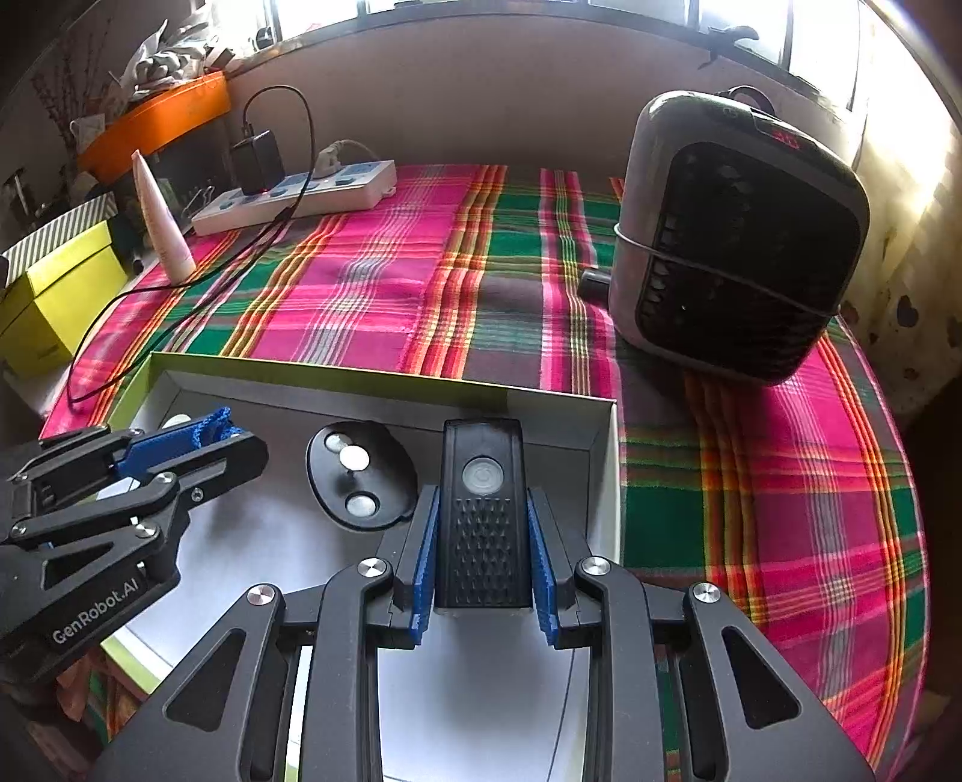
Edge to edge, the black remote spans 1.0 inches.
Checking the black remote against the plaid cloth, the farther from the camera turns out to be the plaid cloth.
